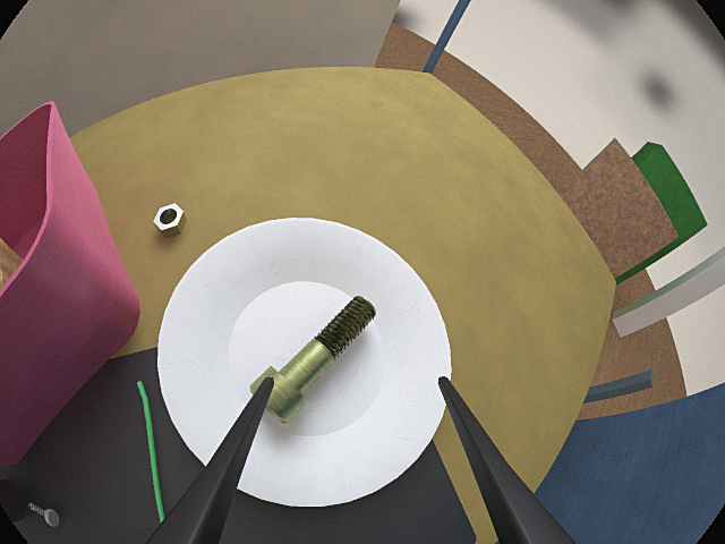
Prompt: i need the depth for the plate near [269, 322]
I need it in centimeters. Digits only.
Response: 13.7

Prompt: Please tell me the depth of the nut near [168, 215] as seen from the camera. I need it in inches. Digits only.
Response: 5.7

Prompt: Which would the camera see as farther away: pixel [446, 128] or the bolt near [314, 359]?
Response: pixel [446, 128]

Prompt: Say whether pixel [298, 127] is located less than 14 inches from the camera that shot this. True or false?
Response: true

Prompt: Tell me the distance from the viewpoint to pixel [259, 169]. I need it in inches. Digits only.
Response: 7.4

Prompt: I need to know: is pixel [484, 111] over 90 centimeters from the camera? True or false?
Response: true

